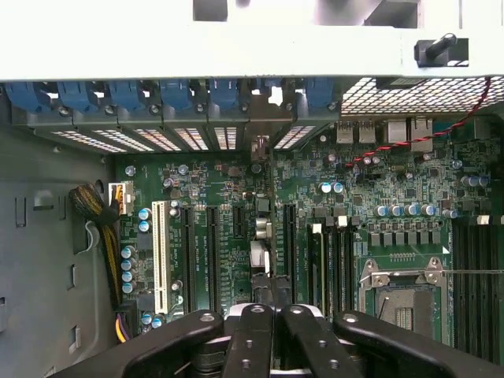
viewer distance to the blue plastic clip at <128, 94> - 0.127m
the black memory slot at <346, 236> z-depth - 0.251m
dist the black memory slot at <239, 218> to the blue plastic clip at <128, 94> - 0.138m
